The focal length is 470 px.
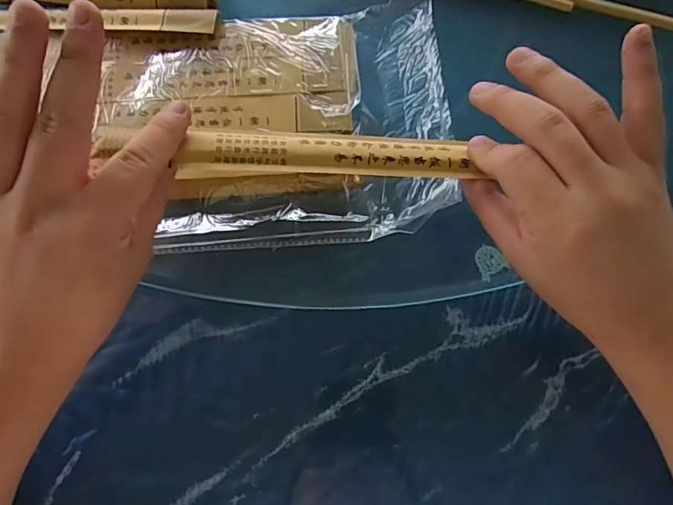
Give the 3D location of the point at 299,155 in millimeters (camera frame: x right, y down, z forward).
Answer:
(-20, -53, 255)

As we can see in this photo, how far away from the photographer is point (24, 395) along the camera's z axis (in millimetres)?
237

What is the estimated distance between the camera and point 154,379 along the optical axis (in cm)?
32.1

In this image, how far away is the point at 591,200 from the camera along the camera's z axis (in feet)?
0.71

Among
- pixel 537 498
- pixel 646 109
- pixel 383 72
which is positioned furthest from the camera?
pixel 383 72

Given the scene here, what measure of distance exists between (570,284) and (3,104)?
275mm

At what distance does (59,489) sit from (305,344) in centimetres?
18.1

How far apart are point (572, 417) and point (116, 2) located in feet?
1.41

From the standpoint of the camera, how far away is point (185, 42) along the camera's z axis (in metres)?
0.33

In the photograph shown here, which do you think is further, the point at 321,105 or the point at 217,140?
the point at 321,105

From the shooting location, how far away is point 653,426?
0.26m

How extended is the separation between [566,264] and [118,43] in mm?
323

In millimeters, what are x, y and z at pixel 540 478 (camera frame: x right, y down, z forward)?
(132, 146, 303)

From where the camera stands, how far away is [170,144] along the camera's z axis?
0.24 m

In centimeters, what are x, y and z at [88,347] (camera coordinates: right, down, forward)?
(-13.1, 5.0, 24.8)

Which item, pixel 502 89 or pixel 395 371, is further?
pixel 395 371

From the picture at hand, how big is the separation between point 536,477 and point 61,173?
0.32 metres

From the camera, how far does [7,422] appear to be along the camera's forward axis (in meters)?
0.24

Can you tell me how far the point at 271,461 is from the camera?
306mm

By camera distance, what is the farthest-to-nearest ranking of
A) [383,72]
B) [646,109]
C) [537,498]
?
1. [383,72]
2. [537,498]
3. [646,109]

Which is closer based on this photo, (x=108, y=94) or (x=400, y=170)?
(x=400, y=170)

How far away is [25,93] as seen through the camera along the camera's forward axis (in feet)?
0.65

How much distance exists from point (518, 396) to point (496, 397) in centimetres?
1.5
